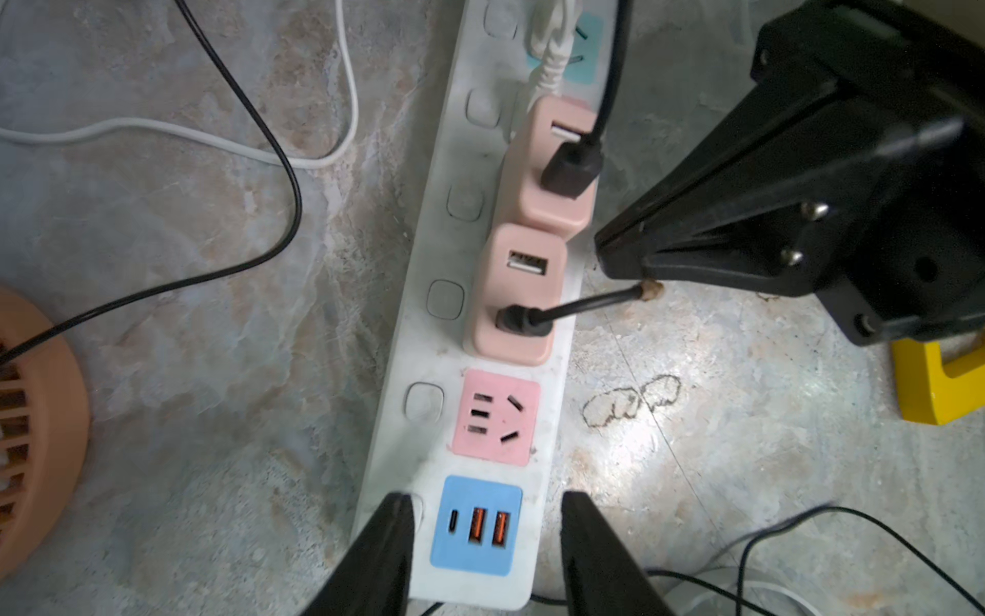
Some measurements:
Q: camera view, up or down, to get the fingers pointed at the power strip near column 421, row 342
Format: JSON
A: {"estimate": "up"}
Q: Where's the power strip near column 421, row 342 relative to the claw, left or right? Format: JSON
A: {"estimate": "left"}
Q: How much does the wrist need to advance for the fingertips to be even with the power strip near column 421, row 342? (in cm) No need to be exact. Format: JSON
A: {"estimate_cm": 6}
